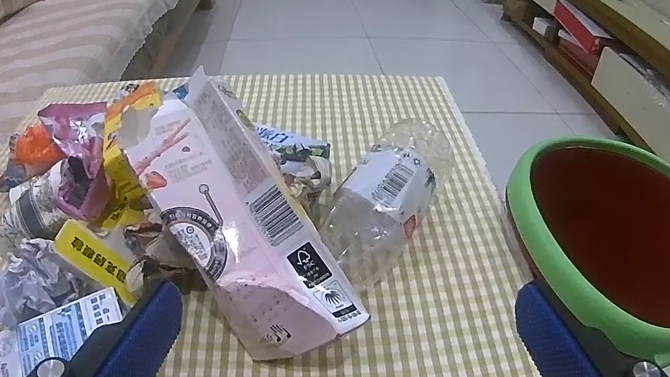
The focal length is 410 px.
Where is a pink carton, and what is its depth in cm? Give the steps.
Position in the image: (241, 214)
Endpoints: (187, 254), (287, 192)
Apparent size = sqrt((287 - 187)**2 + (254 - 192)**2) = 118 px
True size ~ 6.0 cm
Depth = focal length * true size / apparent size = 410 * 6.0 / 118 = 20.8 cm
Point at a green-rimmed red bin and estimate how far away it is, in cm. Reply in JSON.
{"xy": [624, 242], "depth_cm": 40.5}
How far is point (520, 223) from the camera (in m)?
0.290
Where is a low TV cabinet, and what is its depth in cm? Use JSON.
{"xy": [649, 53], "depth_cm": 103.6}
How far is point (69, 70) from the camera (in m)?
0.619
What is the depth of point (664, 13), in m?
1.260
